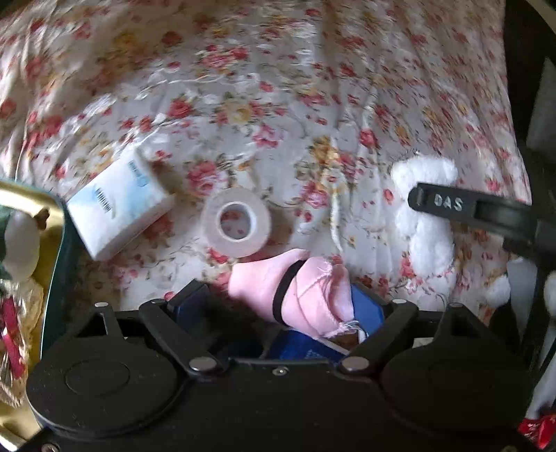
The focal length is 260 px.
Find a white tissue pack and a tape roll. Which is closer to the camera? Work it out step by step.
White tissue pack: pixel (118, 204), depth ≈ 15.1 cm
Tape roll: pixel (234, 217), depth ≈ 18.6 cm
Depths: 15.1 < 18.6
Closer: white tissue pack
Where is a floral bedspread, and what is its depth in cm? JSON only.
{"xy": [296, 102], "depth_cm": 23.1}
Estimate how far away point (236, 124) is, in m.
0.211
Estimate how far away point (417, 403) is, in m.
0.042
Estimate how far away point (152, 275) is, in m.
0.174
